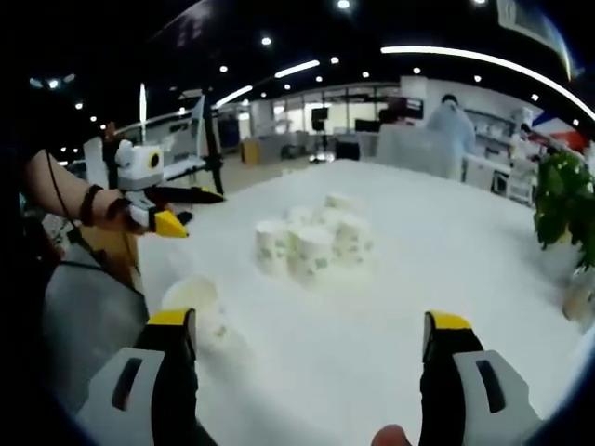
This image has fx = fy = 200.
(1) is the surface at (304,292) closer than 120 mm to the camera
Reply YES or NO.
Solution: NO
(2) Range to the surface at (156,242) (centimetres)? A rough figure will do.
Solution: 43 cm
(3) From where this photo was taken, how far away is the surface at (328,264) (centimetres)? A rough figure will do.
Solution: 28 cm
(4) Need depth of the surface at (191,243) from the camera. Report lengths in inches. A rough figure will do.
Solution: 17 in
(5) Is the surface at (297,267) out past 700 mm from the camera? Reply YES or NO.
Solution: NO
